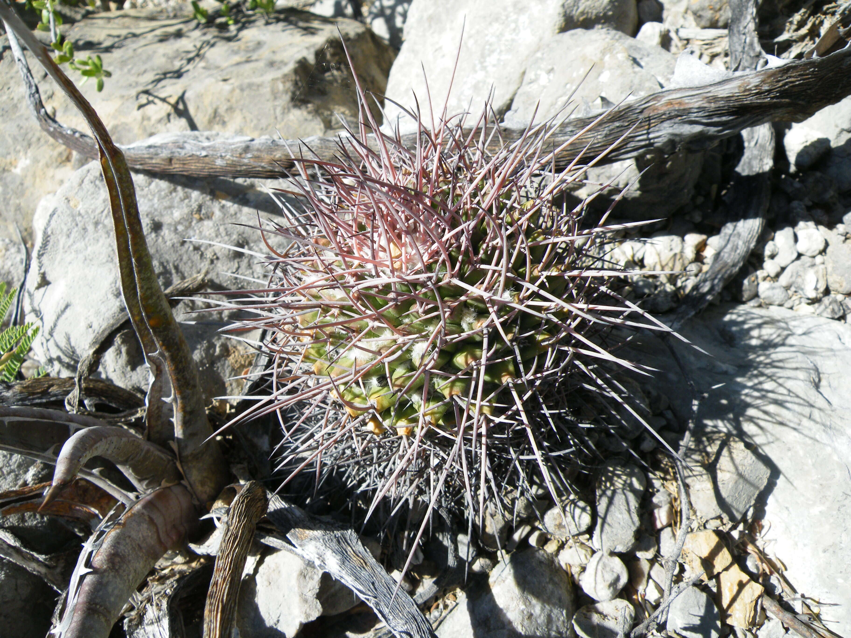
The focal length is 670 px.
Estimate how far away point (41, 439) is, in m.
0.25
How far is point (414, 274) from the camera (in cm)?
18.9
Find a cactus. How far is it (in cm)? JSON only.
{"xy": [439, 320], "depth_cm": 19.1}
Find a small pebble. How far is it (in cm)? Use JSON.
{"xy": [603, 577], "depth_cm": 24.5}
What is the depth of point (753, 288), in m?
0.30
